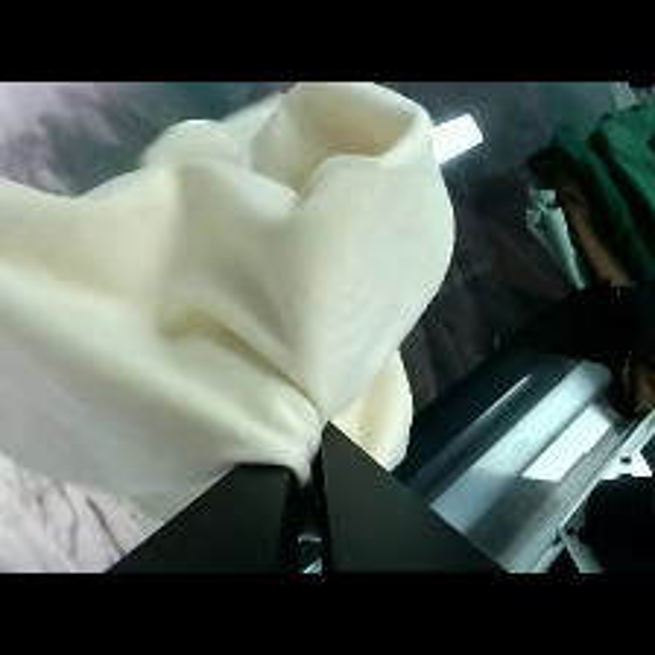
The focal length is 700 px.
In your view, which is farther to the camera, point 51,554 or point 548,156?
point 548,156

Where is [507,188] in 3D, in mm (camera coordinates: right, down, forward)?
(230, -172, 801)

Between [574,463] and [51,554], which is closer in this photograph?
[51,554]

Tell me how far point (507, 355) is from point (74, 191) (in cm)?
45.2

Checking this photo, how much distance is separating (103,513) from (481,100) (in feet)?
2.069

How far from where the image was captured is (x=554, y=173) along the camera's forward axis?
2.520 feet

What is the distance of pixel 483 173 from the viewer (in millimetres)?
787

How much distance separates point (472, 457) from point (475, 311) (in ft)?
0.507

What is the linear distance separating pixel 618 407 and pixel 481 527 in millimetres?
267

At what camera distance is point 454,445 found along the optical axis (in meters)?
0.656

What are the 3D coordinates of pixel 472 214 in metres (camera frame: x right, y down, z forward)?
(0.180, -0.134, 0.759)

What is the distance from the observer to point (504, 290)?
754mm

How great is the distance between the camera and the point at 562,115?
2.958ft

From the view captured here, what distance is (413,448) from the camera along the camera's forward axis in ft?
2.078

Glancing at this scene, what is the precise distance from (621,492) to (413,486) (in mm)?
205

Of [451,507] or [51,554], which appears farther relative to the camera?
[451,507]

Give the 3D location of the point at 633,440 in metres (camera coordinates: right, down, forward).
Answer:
(0.356, 0.110, 0.762)

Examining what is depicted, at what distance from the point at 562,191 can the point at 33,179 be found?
540 mm

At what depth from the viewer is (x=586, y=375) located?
30.50 inches

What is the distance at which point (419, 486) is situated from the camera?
0.625 meters

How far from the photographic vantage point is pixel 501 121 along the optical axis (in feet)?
2.728
